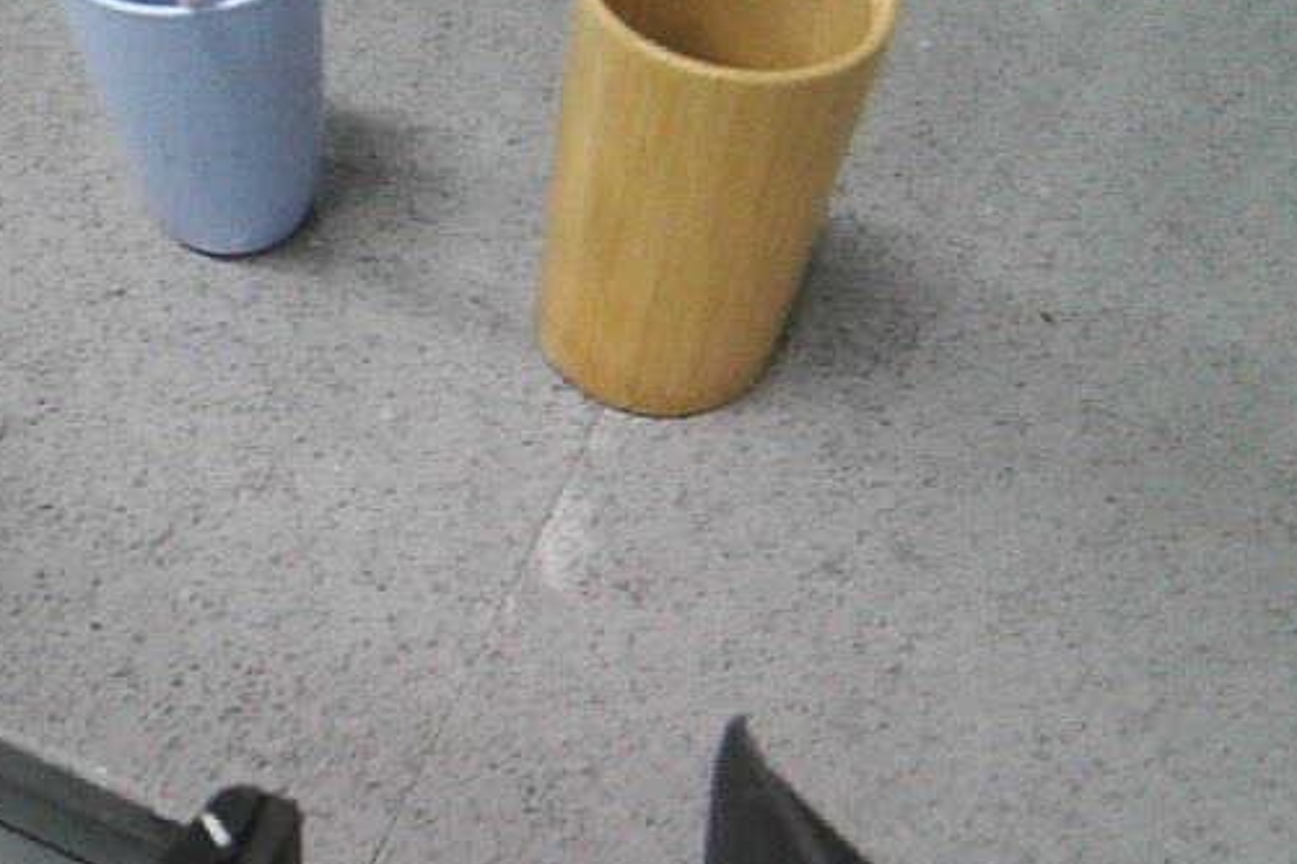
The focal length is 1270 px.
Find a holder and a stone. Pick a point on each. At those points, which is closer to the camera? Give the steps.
Holder: pixel (709, 162), depth: about 32.1 cm
Stone: pixel (504, 616), depth: about 36.9 cm
Depths: 32.1 < 36.9
Closer to the camera: holder
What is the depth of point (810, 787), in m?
0.343
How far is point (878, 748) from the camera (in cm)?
35.0
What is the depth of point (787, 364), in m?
0.424
